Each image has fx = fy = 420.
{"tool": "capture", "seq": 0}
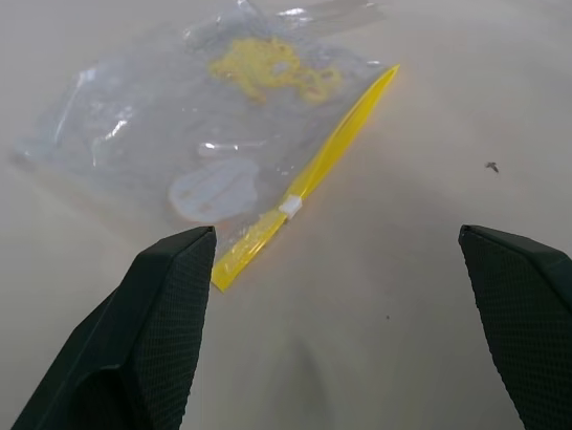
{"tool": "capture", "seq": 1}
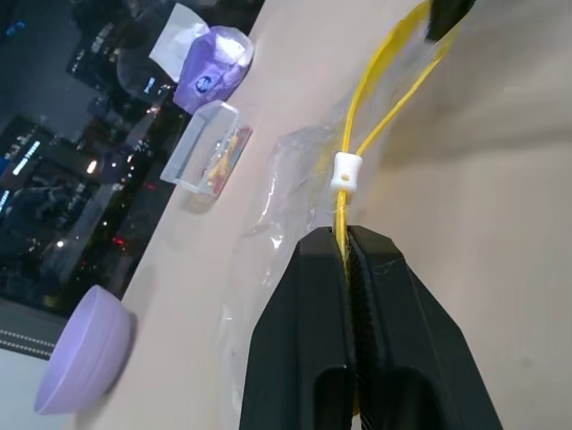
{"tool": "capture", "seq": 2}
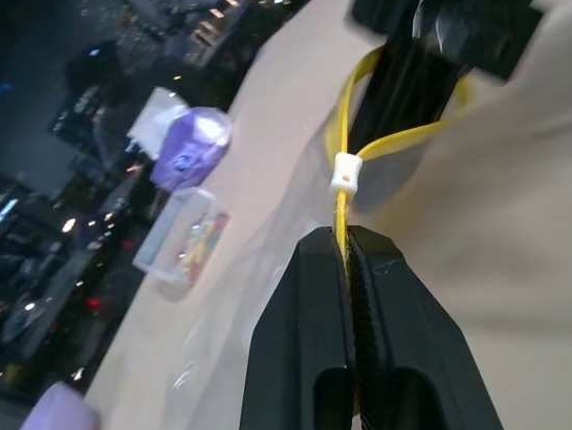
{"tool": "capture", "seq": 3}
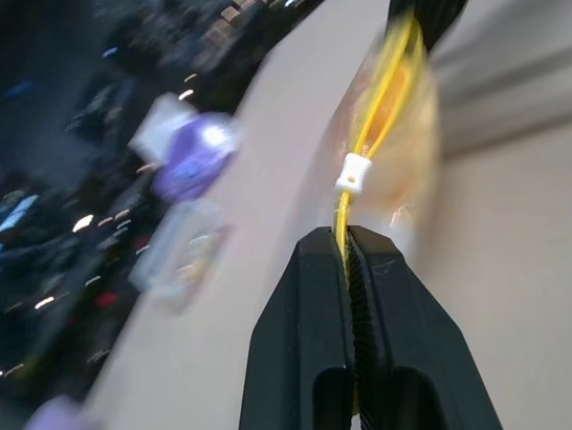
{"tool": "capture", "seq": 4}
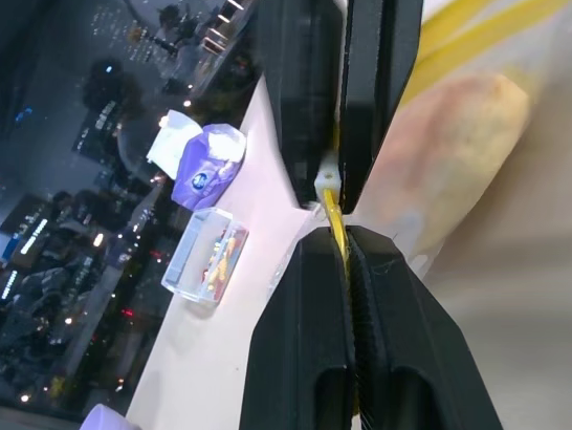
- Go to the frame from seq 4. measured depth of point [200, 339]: 414 mm
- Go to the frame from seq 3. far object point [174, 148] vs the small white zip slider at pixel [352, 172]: point [174, 148]
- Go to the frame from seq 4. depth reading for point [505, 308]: 152 mm
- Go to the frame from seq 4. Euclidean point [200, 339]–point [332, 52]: 378 mm
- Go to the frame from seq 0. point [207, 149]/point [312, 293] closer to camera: point [312, 293]
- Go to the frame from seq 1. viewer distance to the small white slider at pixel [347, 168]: 102 mm
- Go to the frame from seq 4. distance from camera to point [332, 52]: 83 mm
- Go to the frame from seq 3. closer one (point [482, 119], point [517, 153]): point [517, 153]
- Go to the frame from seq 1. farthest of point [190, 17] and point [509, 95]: point [190, 17]
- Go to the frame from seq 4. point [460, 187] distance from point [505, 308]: 49 mm
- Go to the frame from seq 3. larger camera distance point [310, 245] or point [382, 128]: point [382, 128]
